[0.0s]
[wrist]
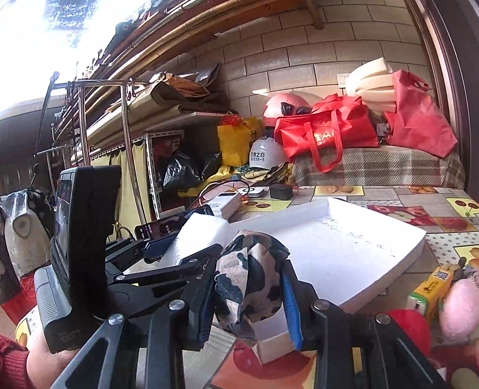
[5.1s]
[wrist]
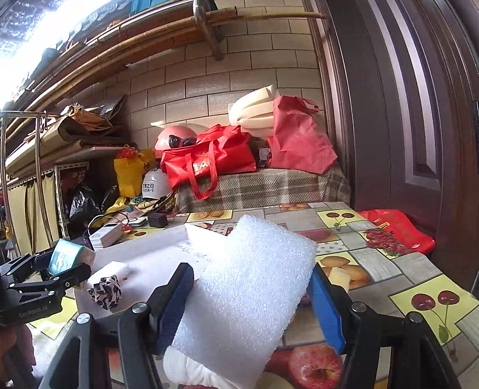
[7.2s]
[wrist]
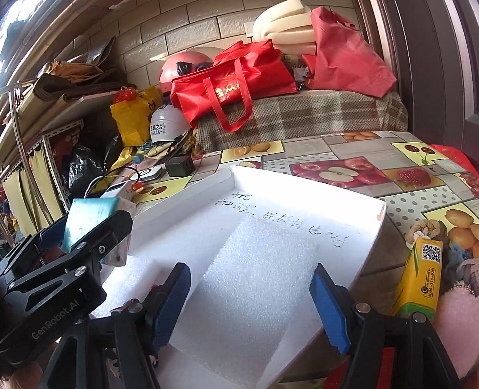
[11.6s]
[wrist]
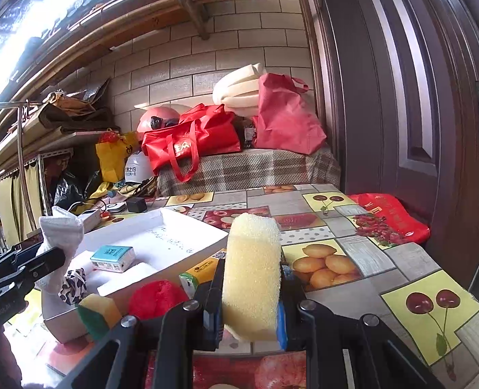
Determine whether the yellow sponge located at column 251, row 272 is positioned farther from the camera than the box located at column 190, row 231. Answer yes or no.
no
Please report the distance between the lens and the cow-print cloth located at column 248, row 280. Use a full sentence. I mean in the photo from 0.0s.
The estimated depth of the cow-print cloth located at column 248, row 280 from the camera is 3.6 inches.
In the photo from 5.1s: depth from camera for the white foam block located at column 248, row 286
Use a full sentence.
The z-distance from the camera to the white foam block located at column 248, row 286 is 3.7 inches.
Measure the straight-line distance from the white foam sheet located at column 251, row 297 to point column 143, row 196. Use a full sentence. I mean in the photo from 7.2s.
The vector from the white foam sheet located at column 251, row 297 to point column 143, row 196 has a length of 16.0 inches.
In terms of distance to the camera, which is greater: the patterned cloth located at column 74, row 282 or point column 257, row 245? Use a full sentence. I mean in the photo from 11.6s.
Of the patterned cloth located at column 74, row 282 and point column 257, row 245, the more distant from the viewpoint is the patterned cloth located at column 74, row 282.
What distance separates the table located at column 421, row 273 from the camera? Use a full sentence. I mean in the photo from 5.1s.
The table located at column 421, row 273 appears at a camera distance of 8.7 inches.
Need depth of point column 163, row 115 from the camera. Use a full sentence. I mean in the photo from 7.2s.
Point column 163, row 115 has a depth from the camera of 30.4 inches.
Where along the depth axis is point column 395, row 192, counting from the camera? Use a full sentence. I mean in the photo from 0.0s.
The distance from the camera to point column 395, row 192 is 19.3 inches.
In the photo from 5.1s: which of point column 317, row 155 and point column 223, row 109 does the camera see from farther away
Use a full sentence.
Measured from the camera, the farther of point column 317, row 155 and point column 223, row 109 is point column 223, row 109.
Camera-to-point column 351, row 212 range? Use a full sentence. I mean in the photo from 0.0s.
Point column 351, row 212 appears at a camera distance of 14.9 inches.
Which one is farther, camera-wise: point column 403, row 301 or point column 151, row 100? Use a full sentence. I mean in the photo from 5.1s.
Looking at point column 403, row 301 and point column 151, row 100, the one further back is point column 151, row 100.
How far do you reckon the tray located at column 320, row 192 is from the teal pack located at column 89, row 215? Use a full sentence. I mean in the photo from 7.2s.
The segment joining the tray located at column 320, row 192 and the teal pack located at column 89, row 215 has a length of 9.3 inches.
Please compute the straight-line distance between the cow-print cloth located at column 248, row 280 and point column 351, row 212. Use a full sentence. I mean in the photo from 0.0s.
A string stretched from the cow-print cloth located at column 248, row 280 to point column 351, row 212 would measure 14.3 inches.
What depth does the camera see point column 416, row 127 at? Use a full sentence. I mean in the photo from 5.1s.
Point column 416, row 127 lies at roughly 20.0 inches from the camera.
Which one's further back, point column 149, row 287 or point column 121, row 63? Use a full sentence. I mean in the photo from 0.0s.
Of point column 149, row 287 and point column 121, row 63, the one with the larger depth is point column 121, row 63.
